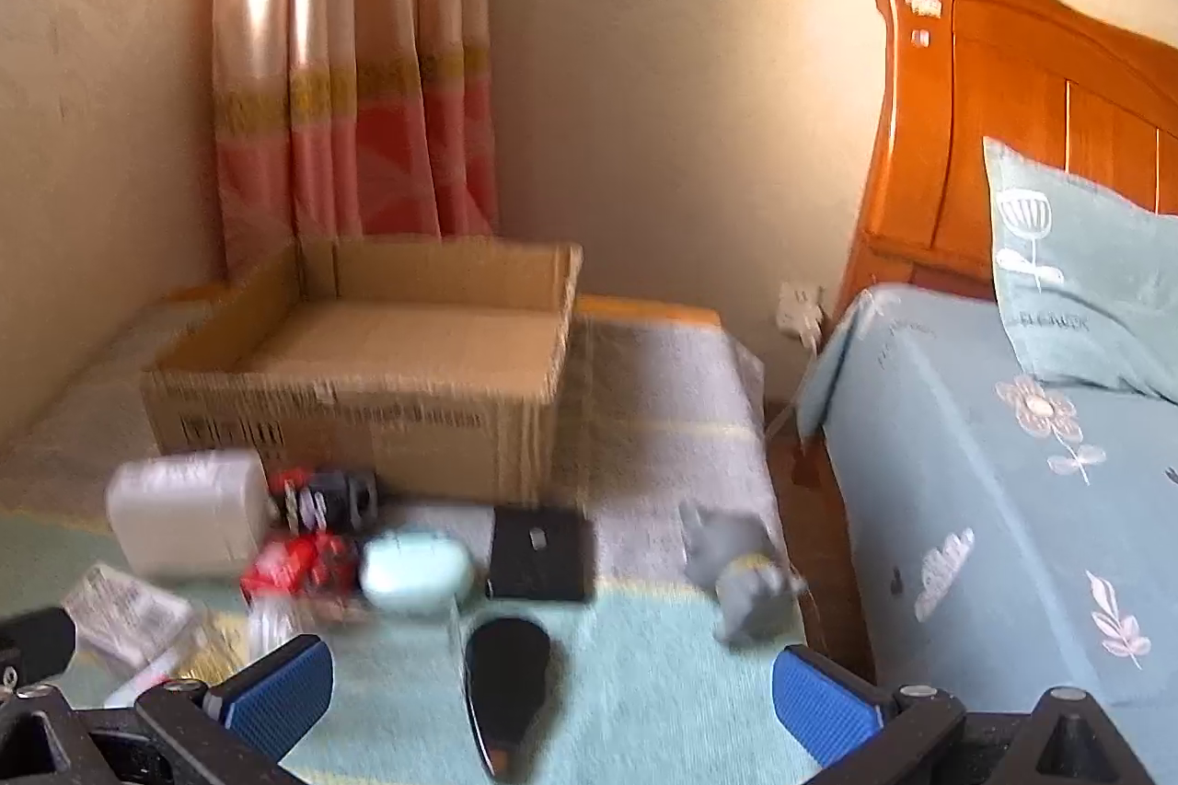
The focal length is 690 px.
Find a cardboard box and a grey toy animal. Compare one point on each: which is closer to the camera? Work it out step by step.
Cardboard box: at (411, 361), depth ≈ 50.0 cm
Grey toy animal: at (733, 560), depth ≈ 32.8 cm
Comparison: 32.8 < 50.0
Answer: grey toy animal
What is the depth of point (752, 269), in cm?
125.3
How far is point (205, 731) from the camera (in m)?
0.073
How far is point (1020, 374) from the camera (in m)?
0.839
